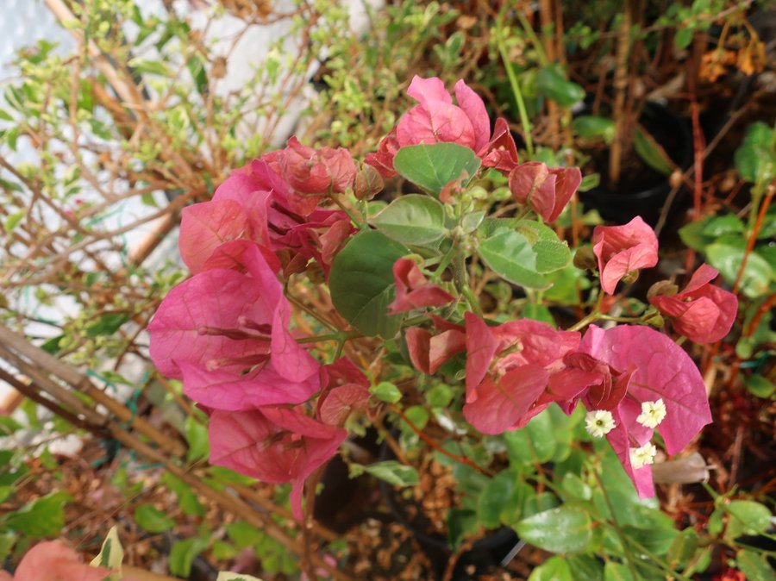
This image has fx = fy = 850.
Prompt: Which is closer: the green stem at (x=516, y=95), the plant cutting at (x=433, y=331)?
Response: The plant cutting.

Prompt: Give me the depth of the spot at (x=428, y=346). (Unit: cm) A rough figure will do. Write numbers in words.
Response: Twenty centimetres.

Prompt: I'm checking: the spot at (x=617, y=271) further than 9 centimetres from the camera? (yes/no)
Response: Yes.

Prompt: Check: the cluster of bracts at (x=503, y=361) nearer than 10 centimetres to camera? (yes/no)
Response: No.

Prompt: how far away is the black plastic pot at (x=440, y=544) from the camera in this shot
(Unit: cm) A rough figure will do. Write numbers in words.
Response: Forty-three centimetres.

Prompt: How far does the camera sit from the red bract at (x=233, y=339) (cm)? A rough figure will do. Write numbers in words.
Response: Twenty-one centimetres.

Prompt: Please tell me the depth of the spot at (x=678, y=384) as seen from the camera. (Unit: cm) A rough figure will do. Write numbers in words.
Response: Twenty-one centimetres.

